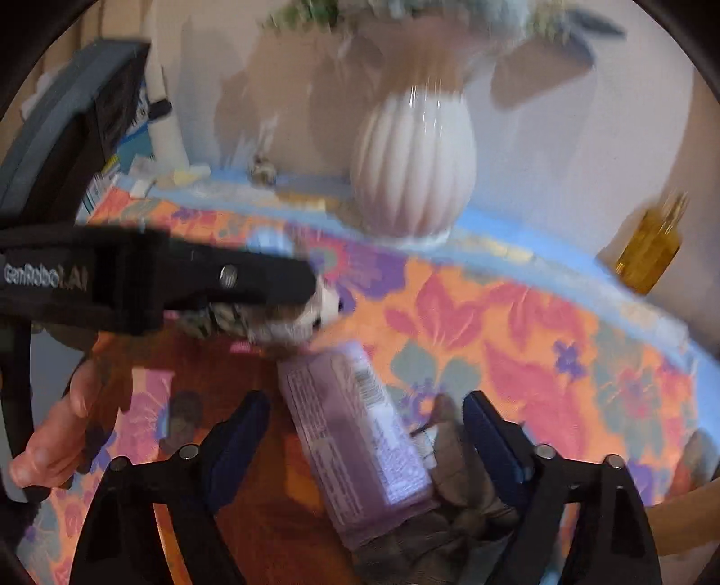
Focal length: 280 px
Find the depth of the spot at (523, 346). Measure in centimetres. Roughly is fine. 15 cm, roughly.
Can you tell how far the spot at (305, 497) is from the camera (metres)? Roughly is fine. Depth: 0.10 m.
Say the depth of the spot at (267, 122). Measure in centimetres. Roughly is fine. It's about 26 cm away.
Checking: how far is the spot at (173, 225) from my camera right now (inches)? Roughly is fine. Around 9 in.
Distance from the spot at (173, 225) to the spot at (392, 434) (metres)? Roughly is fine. I'd say 0.27 m.
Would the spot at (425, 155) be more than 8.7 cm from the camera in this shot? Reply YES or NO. YES.
